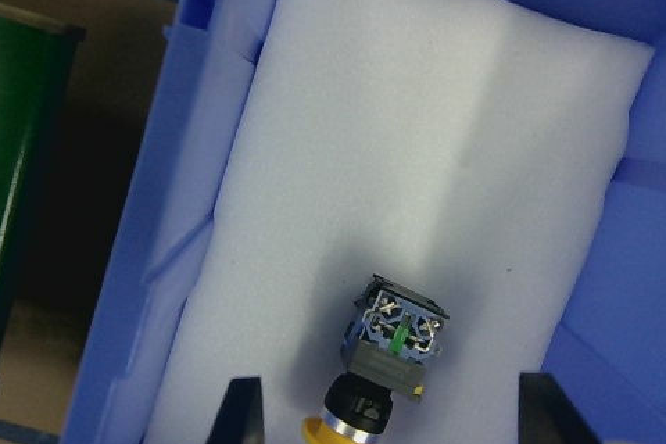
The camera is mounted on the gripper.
From the end effector fingertips to the yellow button at x=387, y=375 it is 11.8 centimeters.
